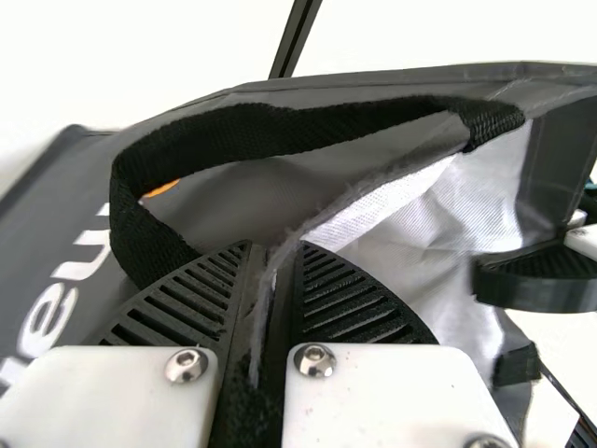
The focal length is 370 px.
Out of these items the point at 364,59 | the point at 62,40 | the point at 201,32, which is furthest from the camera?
the point at 364,59

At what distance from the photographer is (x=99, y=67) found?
320 mm

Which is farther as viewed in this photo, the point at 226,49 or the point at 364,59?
the point at 364,59

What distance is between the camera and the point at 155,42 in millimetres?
332

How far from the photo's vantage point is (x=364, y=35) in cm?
51.0

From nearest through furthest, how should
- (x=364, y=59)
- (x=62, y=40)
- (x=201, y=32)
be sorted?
(x=62, y=40)
(x=201, y=32)
(x=364, y=59)

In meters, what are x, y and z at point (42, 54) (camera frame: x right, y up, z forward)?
(-0.202, 0.129, 0.284)

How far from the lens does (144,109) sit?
389 mm

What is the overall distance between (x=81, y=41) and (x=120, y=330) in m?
0.302

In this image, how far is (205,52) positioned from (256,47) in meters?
0.064

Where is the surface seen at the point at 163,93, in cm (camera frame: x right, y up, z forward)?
(-14.4, 13.3, 38.8)

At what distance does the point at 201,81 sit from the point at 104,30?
121mm

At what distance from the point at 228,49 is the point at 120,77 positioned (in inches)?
4.54

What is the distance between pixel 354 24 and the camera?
1.569ft

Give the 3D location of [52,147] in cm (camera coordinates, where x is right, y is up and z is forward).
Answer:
(-24.1, 6.9, 35.4)

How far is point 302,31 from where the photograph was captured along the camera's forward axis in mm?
432

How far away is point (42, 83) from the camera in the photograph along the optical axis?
302 mm

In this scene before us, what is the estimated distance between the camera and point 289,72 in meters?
0.481

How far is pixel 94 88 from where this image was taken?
33.4cm

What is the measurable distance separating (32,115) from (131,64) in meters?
0.097

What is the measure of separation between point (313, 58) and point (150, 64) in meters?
0.227
